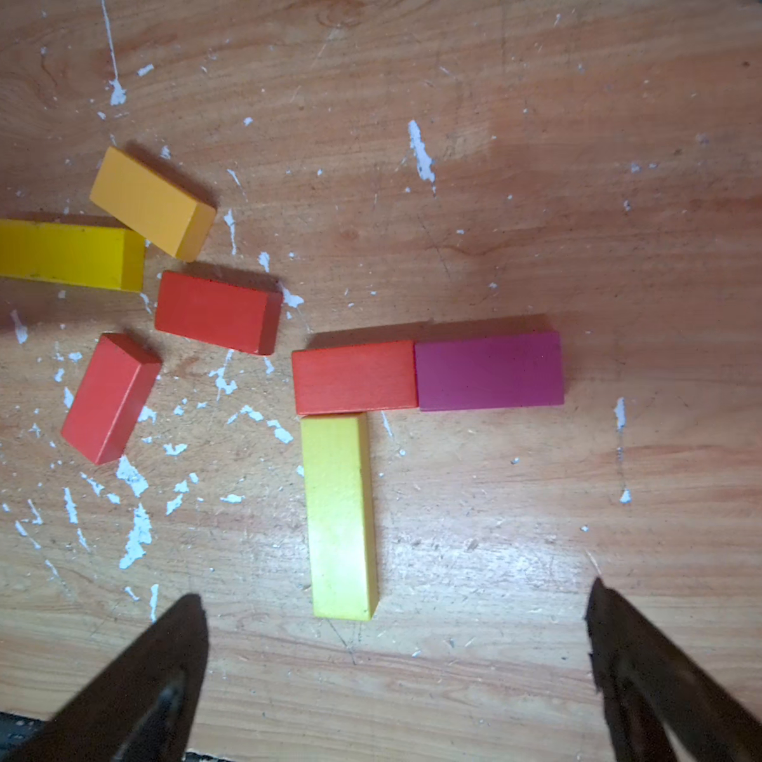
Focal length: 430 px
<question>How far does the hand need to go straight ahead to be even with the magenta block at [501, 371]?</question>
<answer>9.8 cm.</answer>
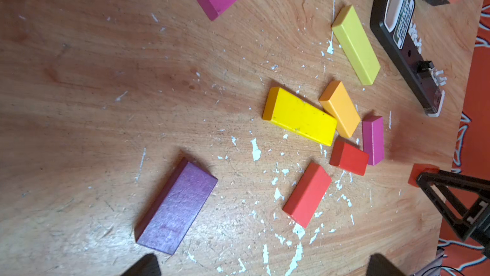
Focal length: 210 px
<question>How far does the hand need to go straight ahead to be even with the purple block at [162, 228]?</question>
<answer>4.3 cm.</answer>
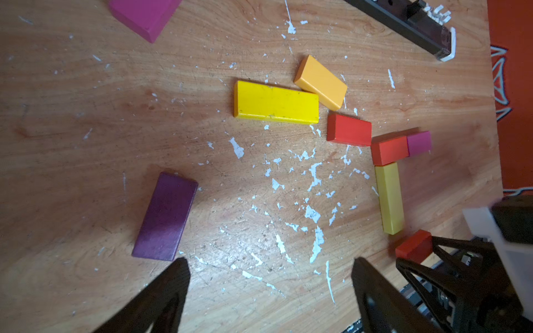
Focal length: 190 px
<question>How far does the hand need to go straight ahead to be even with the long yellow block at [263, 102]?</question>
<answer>11.8 cm.</answer>
